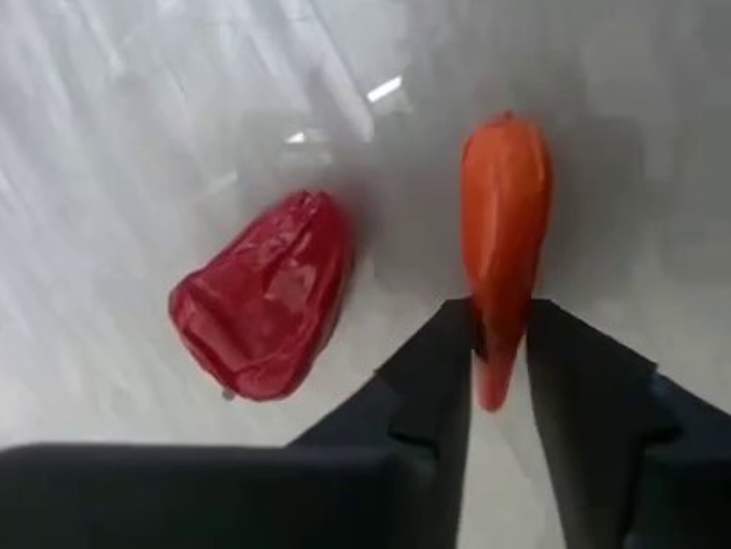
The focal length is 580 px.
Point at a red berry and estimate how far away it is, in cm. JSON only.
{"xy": [270, 289], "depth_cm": 10.2}
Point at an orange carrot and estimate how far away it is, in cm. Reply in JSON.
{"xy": [503, 237], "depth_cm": 9.5}
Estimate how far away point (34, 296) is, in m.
0.123
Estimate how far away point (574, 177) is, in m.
0.109
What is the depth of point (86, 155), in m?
0.113
